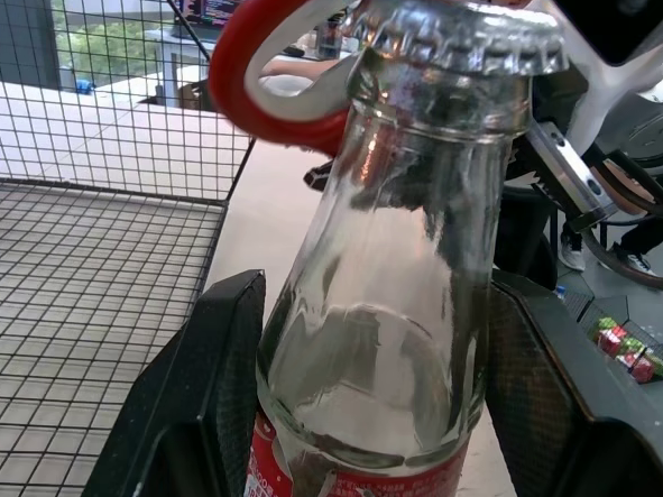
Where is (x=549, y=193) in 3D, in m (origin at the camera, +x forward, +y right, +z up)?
(0.143, 0.070, 0.018)

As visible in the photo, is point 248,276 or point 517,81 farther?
point 248,276

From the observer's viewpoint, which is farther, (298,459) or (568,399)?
(298,459)

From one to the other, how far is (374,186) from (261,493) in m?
0.065

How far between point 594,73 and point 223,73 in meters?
0.124

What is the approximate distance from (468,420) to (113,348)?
8.23 inches

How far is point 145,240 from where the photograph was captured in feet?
1.064

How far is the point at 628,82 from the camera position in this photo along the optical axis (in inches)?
5.66

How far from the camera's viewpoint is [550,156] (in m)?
0.140

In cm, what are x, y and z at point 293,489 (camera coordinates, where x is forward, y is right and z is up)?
(8.4, -0.7, -4.6)

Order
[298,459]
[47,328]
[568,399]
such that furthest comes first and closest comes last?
1. [47,328]
2. [298,459]
3. [568,399]

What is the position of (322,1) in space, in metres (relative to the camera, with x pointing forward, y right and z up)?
(0.068, -0.001, 0.038)

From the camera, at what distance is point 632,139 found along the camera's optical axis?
0.708ft

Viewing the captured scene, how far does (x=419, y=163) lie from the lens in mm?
73

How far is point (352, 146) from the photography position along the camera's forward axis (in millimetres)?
78

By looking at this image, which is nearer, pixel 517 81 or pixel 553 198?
pixel 517 81

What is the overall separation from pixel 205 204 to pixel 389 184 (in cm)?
33.0

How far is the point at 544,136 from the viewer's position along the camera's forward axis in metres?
0.142

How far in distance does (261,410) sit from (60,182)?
1.217ft

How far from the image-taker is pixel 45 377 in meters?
0.213

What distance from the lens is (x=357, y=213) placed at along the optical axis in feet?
0.255

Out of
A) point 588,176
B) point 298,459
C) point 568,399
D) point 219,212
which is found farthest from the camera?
point 219,212

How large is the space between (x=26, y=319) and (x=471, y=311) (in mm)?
256
